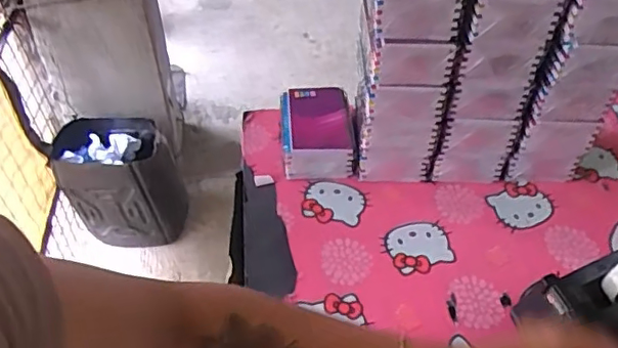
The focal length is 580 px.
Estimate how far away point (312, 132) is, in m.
0.770
